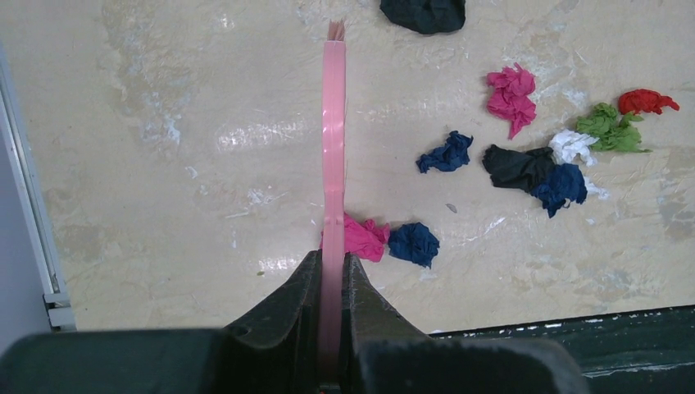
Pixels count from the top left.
**Which object, the surface at [270, 318] or the surface at [473, 192], has more distance to the camera? Answer in JSON.**
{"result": "surface at [473, 192]"}

**What's the distance between the surface at [283, 164] and the surface at [473, 192] in inches? Answer in JSON.**
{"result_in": 7.9}

**how far is the surface at [584, 31] from the surface at [611, 359] in real life
Answer in inches. Answer in JSON.**
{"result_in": 14.0}

